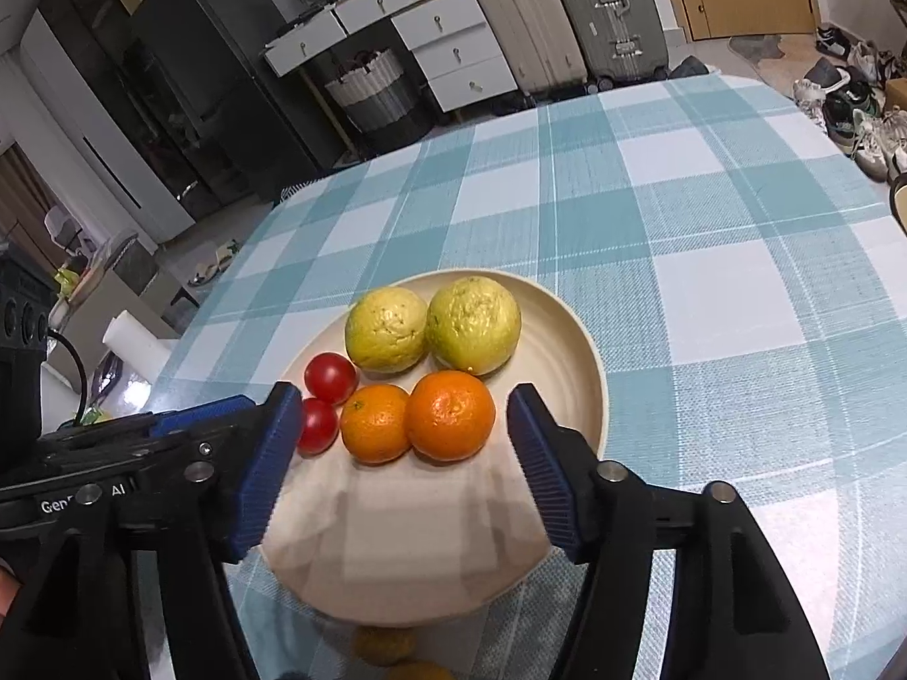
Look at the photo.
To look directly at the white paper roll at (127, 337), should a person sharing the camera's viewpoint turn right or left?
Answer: left
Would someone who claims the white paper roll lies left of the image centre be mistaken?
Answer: no
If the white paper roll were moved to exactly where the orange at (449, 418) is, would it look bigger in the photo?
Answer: yes
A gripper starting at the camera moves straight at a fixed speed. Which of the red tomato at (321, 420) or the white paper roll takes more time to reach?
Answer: the white paper roll
